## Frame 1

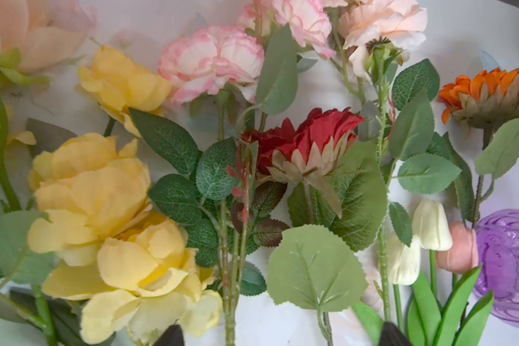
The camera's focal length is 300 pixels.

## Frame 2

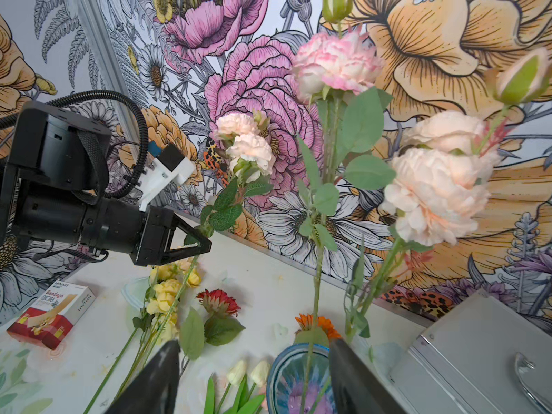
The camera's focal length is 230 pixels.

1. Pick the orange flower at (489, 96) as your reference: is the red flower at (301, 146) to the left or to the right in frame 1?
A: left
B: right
A: left
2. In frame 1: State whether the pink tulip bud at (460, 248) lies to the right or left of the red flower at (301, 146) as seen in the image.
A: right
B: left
A: right
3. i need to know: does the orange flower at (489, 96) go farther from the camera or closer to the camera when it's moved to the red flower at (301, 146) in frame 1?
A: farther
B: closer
B: closer
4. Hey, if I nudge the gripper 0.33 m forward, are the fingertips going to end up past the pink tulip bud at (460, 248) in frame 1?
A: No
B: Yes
B: Yes
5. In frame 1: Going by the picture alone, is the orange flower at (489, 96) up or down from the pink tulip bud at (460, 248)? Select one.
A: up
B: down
A: up
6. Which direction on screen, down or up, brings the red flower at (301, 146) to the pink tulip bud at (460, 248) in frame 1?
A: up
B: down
B: down
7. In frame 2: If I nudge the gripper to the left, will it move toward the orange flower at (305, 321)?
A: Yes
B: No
B: No
